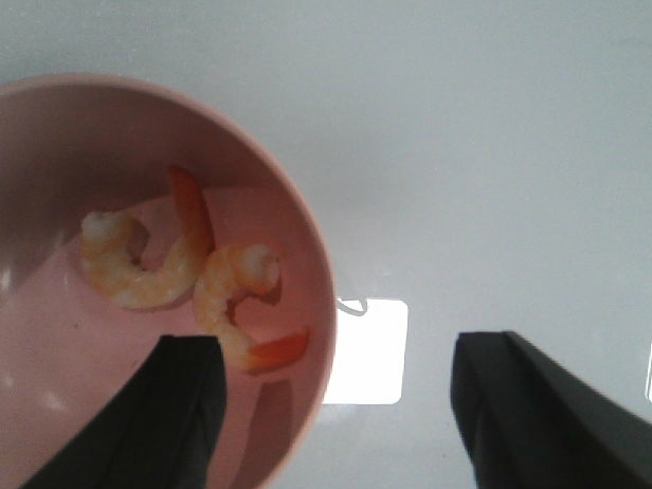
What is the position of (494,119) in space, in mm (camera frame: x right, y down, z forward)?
(70, -52, 214)

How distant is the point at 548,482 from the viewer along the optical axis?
0.073 m

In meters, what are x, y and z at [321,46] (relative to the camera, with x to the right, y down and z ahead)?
(-0.002, -0.077, 0.201)

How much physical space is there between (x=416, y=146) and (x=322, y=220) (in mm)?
49

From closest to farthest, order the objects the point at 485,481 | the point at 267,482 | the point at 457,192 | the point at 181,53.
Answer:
the point at 485,481, the point at 267,482, the point at 181,53, the point at 457,192

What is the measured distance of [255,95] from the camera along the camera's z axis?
7.82 inches

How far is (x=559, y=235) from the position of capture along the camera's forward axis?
224mm

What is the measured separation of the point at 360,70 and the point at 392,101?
0.057ft

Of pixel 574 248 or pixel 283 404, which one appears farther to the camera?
pixel 574 248

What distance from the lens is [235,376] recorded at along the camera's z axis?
0.191m

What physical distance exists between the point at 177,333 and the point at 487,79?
16.0 cm

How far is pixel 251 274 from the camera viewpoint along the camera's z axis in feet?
0.609

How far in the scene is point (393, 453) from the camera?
22.7 centimetres

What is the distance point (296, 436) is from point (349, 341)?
0.234ft

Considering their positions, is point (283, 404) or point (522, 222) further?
point (522, 222)

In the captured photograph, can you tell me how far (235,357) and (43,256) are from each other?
0.077m

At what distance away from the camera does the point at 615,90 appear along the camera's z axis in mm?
219

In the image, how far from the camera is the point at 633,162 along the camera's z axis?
0.224 metres

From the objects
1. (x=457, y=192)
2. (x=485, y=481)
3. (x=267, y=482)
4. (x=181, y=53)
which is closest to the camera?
(x=485, y=481)

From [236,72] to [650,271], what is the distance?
195 millimetres

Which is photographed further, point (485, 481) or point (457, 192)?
point (457, 192)

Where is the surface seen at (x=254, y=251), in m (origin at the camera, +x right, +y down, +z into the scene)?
(-0.025, 0.002, 0.183)

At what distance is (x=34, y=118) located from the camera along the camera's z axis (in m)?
0.147
